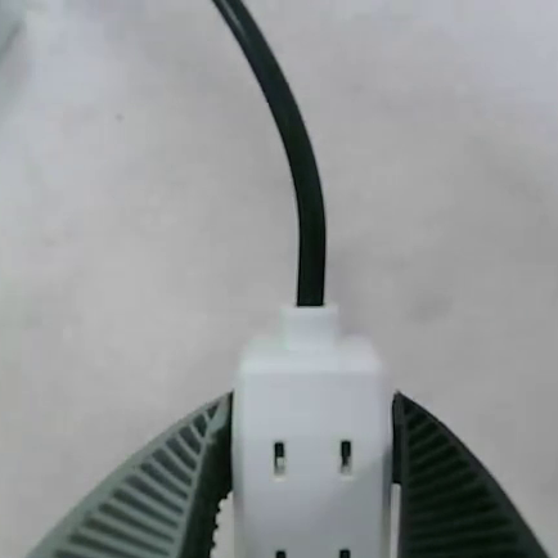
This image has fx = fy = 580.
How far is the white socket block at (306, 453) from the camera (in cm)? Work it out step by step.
Actual size ≈ 3.0 cm
Opposite edges: (233, 453), (390, 453)
Apparent size = 390 - 233 = 157 px
Distance = focal length · actual size / apparent size = 580 · 3.0 / 157 = 11.1 cm
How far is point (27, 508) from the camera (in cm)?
17.1
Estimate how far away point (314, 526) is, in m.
0.111
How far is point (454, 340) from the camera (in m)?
0.144
